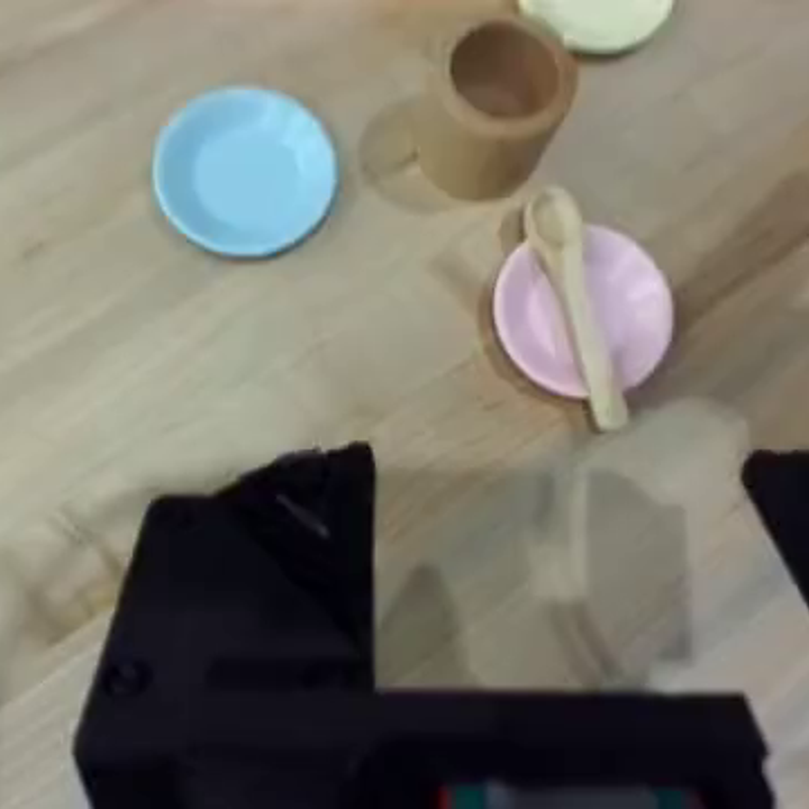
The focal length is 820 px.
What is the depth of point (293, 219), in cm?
35.7
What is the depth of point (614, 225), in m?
0.38
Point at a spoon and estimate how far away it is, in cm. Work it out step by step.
Pixel: (578, 304)
Opposite edges: (543, 189), (601, 429)
Apparent size = √((601 - 543)² + (429 - 189)²) = 247 px
True size ≈ 10.8 cm
Distance = focal length × true size / apparent size = 820 × 10.8 / 247 = 35.9 cm
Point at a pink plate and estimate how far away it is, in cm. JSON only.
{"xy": [634, 313], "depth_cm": 36.0}
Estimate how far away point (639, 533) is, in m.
0.35
